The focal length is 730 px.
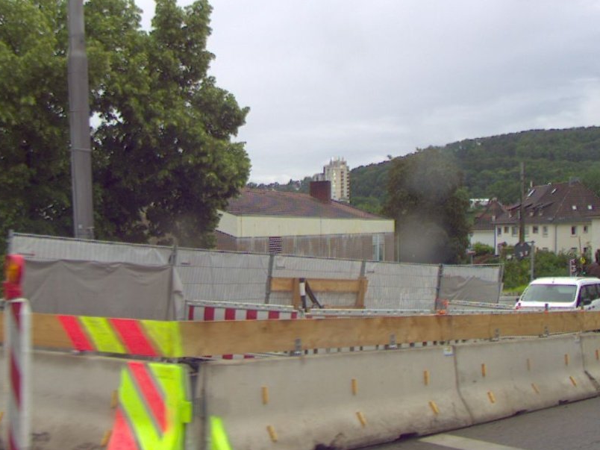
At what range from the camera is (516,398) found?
30.3 ft

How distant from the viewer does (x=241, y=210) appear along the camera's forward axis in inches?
1225

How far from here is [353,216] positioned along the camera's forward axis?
4441 cm

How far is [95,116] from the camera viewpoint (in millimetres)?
16649

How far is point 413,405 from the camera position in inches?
301

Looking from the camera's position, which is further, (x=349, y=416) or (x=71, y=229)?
(x=71, y=229)

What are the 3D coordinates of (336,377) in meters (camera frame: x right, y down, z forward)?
(0.31, 1.35, 6.80)

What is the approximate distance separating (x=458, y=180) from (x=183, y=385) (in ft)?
247

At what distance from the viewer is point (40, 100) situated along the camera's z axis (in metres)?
12.9

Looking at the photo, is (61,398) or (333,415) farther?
(333,415)

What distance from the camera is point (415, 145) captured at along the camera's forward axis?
3119 inches

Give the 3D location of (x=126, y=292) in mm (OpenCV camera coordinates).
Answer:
(-2744, 1013, 11316)

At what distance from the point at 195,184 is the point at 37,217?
129 inches

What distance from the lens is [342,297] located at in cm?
1779

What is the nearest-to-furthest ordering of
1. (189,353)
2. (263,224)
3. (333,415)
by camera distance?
(189,353), (333,415), (263,224)

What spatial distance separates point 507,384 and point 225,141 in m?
9.91

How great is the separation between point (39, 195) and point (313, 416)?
9120 millimetres

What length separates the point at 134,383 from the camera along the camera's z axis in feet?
18.1

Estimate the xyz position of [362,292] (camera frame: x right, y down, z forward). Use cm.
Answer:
(145, 160, 1824)

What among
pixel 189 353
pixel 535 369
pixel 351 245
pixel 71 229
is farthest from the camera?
pixel 351 245

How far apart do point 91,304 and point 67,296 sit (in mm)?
539

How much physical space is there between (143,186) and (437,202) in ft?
212

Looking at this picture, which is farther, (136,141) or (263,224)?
(263,224)
